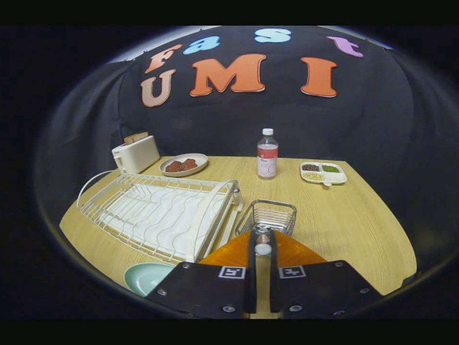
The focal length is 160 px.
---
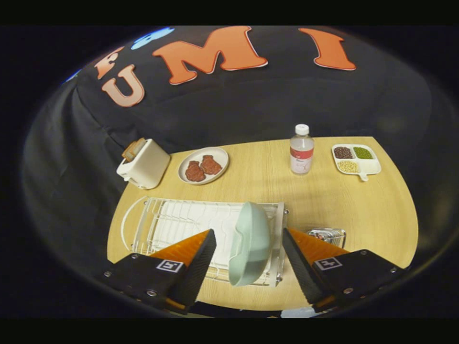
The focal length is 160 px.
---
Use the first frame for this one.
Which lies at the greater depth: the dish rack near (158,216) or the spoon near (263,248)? The dish rack is further away.
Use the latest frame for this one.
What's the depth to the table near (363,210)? The depth is 27.7cm.
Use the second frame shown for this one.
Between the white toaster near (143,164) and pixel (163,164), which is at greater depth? Probably pixel (163,164).
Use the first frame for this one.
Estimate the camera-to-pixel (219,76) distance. That's 54.2cm.
